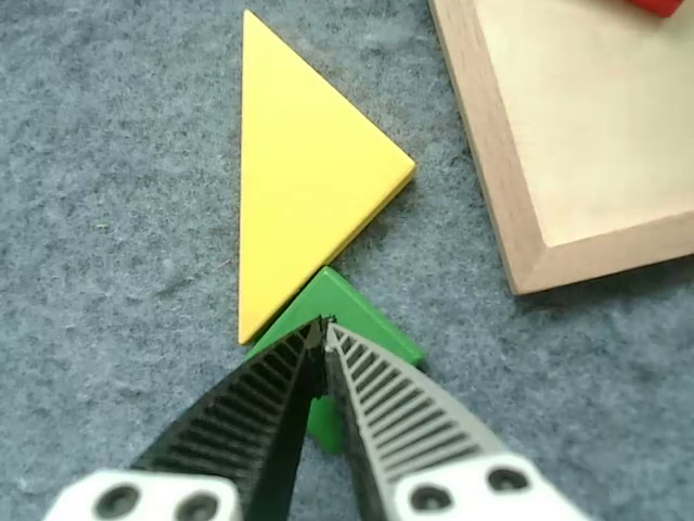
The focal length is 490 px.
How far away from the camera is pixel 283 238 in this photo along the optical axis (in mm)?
139

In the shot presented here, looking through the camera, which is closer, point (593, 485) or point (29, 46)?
point (593, 485)

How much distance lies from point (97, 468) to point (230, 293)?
69mm

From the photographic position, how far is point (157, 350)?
151mm

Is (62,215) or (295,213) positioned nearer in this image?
(295,213)

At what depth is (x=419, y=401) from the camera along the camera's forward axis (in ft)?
0.310

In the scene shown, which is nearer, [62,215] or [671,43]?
[671,43]

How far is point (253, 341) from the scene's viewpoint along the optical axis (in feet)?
0.476

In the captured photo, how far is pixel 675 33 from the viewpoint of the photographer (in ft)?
0.422

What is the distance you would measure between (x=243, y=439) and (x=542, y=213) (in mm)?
94

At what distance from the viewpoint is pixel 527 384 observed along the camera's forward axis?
0.429ft

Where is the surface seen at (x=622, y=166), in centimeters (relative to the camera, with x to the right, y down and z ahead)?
(7.3, -2.5, 12.9)

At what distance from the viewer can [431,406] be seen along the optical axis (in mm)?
94

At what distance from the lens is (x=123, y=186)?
6.22 inches

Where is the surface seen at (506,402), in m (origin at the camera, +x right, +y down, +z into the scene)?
(0.043, 0.038, 0.131)

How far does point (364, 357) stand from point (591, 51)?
10.2 cm

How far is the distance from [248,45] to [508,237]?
9.2 centimetres

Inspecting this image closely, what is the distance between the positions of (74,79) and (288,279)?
0.103 metres

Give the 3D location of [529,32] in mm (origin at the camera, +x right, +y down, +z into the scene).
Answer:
(51, -63, 136)

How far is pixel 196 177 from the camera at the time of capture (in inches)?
6.03

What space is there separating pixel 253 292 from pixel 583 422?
0.312ft
